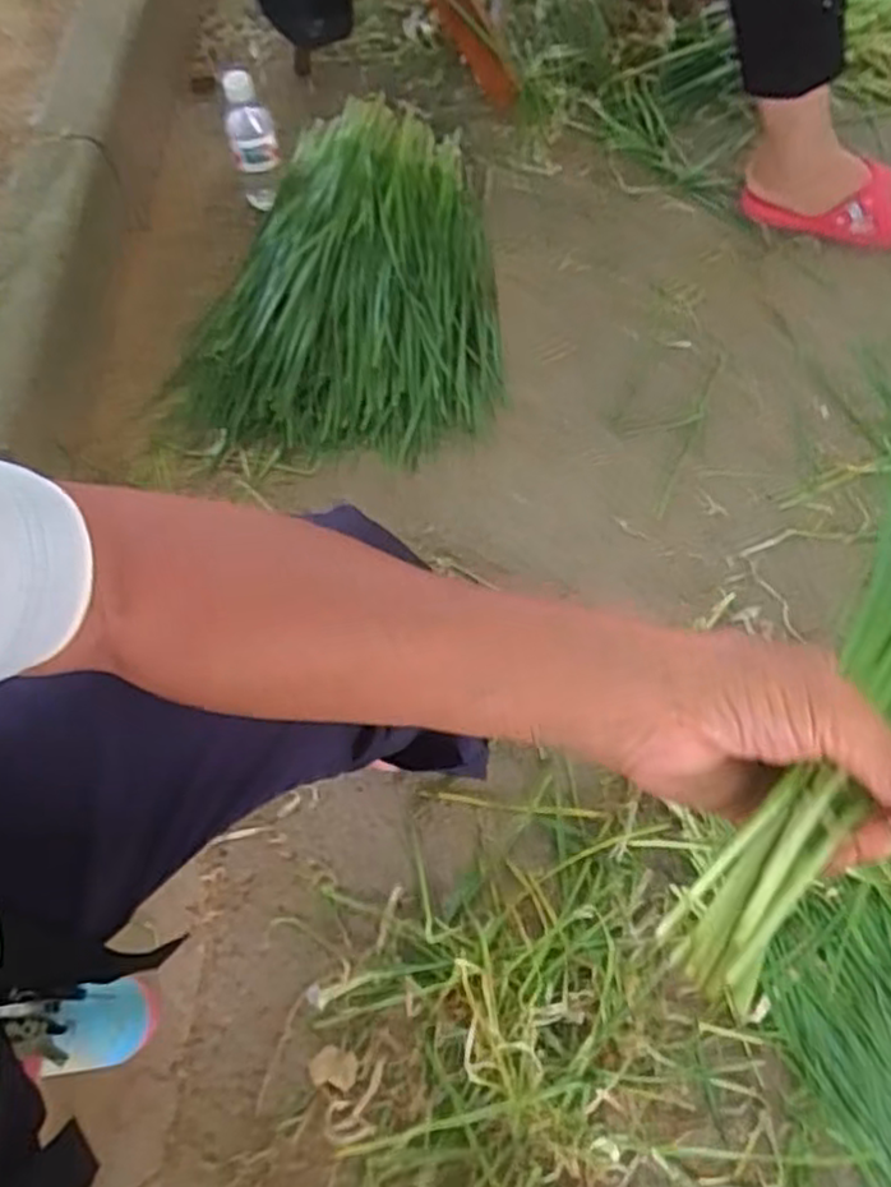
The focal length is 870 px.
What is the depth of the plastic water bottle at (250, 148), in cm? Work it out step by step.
Opposite edges: (230, 68), (268, 210)
Real span ≈ 18.7 cm
Apparent span = √((268 − 230)² + (210 − 68)²) = 147 px
Depth = focal length × real span ÷ apparent span = 870 × 18.7 ÷ 147 = 110.7 cm
